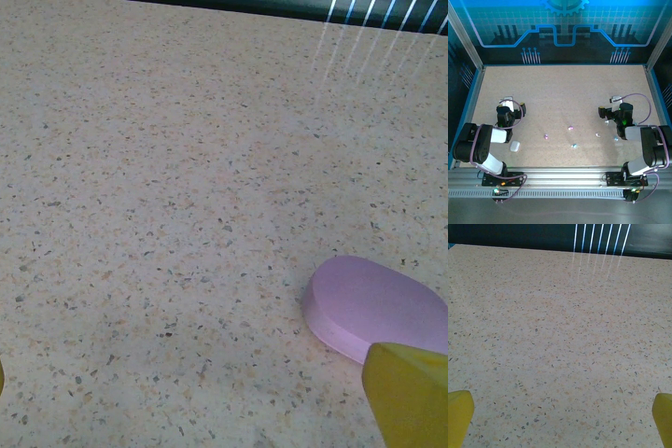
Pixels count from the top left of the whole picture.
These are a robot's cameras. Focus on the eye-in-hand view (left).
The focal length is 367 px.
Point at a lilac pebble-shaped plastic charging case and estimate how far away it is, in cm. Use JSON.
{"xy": [380, 313], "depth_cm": 15.0}
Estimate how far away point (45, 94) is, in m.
0.279
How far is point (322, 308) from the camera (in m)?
0.153
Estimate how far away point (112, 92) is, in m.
0.282
